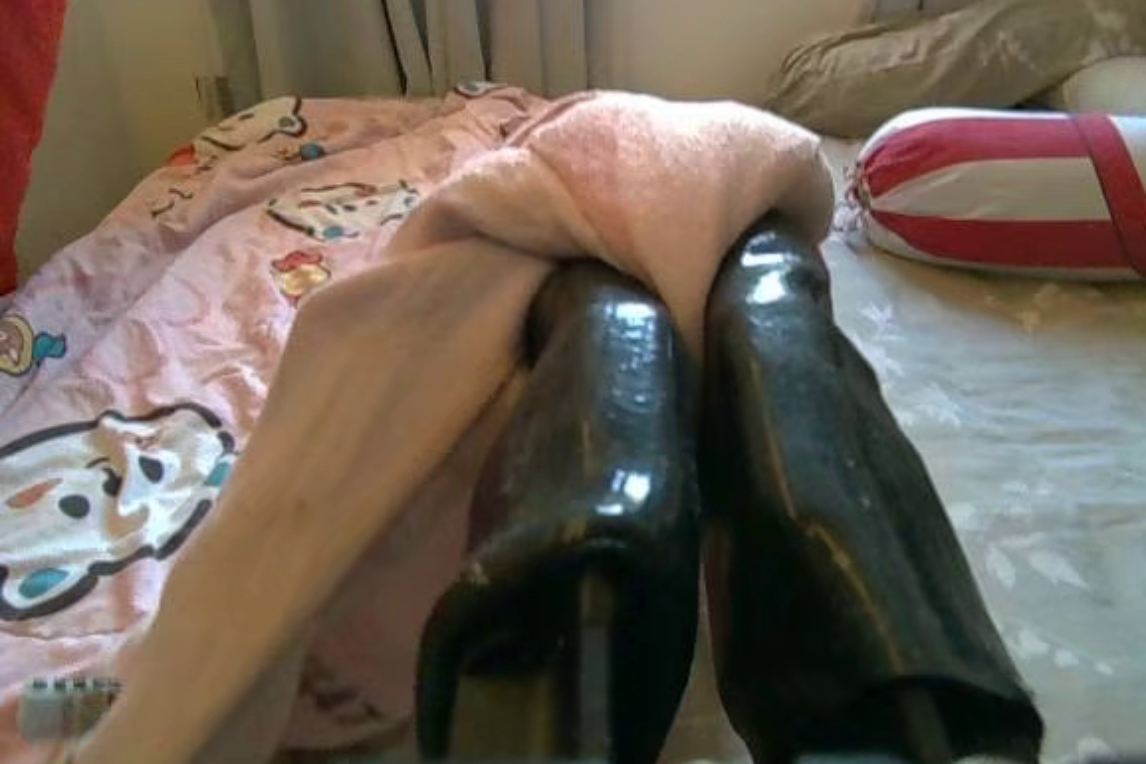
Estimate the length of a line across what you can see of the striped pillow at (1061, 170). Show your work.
Actual size ≈ 18.6 cm
Opposite edges: (1056, 111), (1070, 276)
Size in pixels = √((1070 − 1056)² + (276 − 111)²) = 166 px
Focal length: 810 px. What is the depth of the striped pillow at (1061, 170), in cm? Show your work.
Distance = focal length × actual size / size in pixels = 810 × 18.6 / 166 = 90.8 cm
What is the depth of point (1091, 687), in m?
0.520
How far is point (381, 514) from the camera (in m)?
0.100
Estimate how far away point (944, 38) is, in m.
1.339
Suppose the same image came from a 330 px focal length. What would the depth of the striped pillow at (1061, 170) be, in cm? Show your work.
Distance = focal length × actual size / size in pixels = 330 × 18.6 / 166 = 37.0 cm
